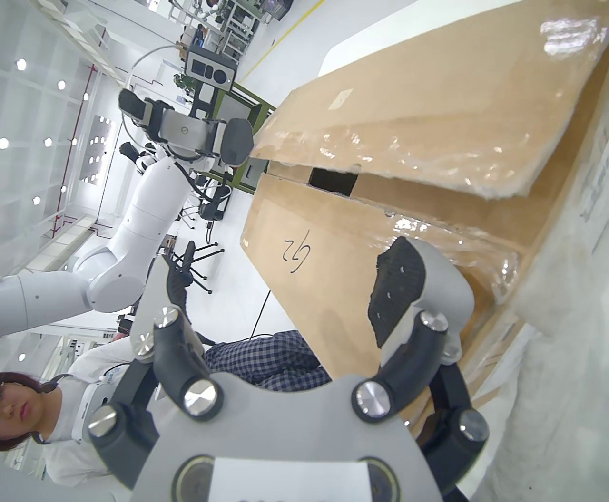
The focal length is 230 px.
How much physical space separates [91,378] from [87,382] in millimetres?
16

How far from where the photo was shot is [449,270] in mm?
79

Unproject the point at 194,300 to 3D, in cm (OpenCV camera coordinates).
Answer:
(-153.1, 89.6, 338.4)

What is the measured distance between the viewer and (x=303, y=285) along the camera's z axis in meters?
0.207

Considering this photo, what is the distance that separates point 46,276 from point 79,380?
1.690 ft

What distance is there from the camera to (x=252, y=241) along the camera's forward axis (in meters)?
0.342

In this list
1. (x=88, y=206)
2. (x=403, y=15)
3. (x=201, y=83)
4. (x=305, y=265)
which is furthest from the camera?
(x=88, y=206)

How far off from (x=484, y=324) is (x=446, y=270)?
37 millimetres

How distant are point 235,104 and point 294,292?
1713mm

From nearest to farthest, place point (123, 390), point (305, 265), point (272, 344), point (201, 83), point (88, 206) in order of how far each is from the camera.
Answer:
point (123, 390), point (305, 265), point (201, 83), point (272, 344), point (88, 206)

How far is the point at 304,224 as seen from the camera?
227 mm

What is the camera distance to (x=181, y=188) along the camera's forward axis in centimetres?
43.9

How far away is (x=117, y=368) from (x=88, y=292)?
0.496 m

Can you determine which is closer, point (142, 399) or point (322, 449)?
point (322, 449)

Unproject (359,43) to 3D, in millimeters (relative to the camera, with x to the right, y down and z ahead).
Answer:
(138, -429, 470)

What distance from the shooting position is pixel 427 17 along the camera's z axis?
1.151 ft

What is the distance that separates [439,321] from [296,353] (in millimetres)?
711

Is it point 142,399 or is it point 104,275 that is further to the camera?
point 104,275

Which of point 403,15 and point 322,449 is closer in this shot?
point 322,449

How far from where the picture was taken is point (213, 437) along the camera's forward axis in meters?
0.049

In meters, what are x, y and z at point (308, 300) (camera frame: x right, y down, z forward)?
(0.010, 0.052, 0.198)

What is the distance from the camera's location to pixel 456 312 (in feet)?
0.245

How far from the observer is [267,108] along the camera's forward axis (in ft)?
4.916
